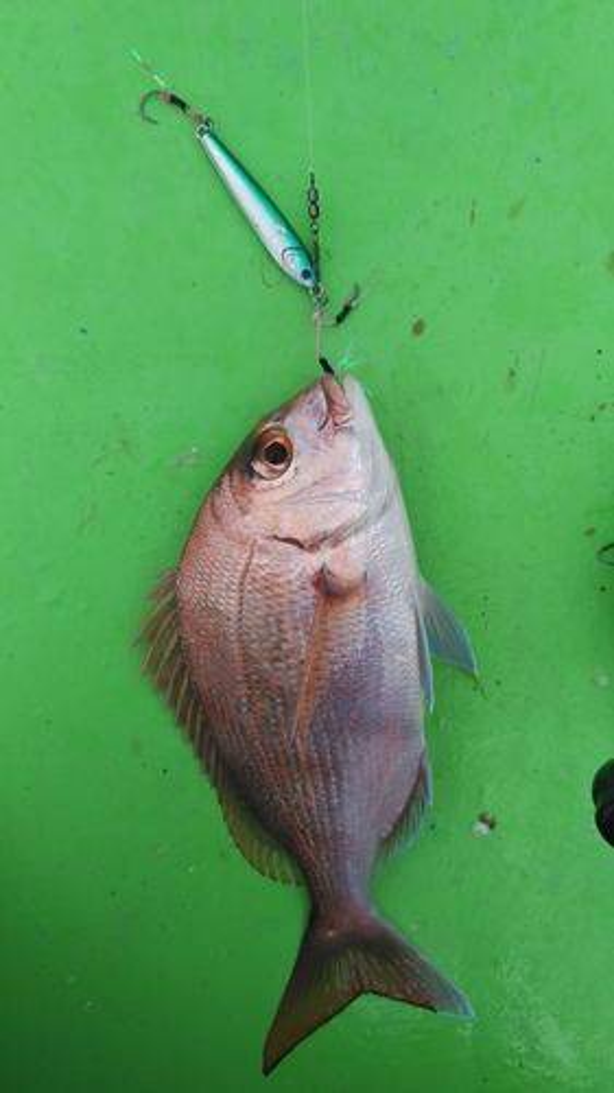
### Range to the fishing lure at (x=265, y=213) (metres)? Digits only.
0.300

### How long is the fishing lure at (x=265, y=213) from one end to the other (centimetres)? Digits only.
10.6

